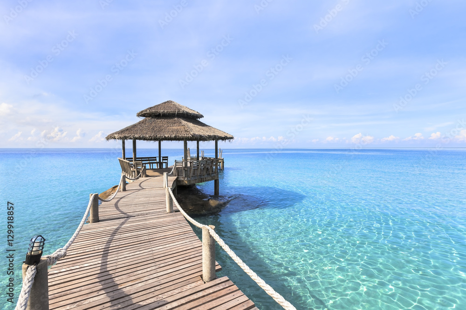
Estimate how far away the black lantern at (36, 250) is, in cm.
207.0
